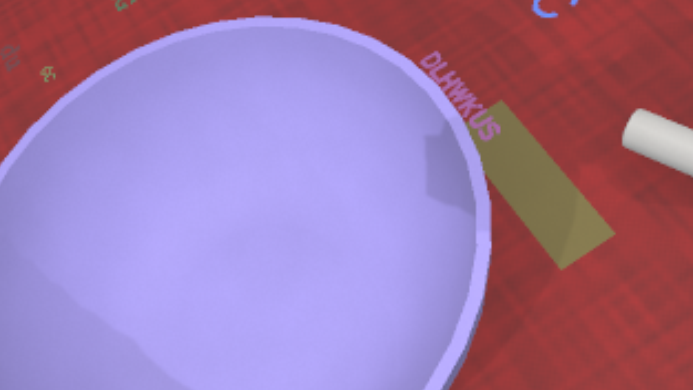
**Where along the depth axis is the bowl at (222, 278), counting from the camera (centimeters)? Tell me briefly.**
27.6 cm or so.

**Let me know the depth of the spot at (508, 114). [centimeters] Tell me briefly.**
About 28.2 cm.

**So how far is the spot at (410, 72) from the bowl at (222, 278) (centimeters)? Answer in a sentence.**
I get 7.5 cm.

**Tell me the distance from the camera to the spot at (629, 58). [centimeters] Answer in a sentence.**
I'd say 28.0 cm.

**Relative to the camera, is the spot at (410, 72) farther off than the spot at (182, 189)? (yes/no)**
No.

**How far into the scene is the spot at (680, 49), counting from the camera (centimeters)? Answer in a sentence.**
The depth is 27.8 cm.

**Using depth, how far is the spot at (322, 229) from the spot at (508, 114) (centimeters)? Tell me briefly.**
approx 5.8 cm

